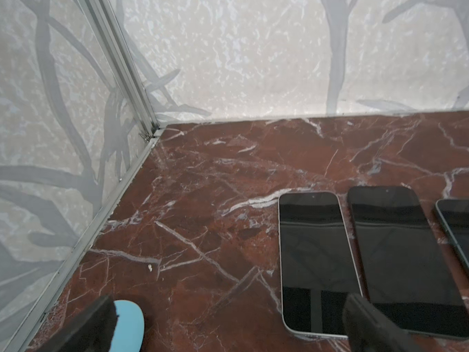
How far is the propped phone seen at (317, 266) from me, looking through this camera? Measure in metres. 0.23 metres
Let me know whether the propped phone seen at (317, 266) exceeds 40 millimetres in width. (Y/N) Y
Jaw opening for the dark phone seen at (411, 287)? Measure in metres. 0.08 metres
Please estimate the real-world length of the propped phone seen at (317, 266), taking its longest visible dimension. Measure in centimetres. 14 centimetres
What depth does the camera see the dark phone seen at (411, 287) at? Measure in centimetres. 21 centimetres
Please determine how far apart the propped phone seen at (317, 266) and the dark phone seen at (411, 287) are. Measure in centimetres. 8 centimetres
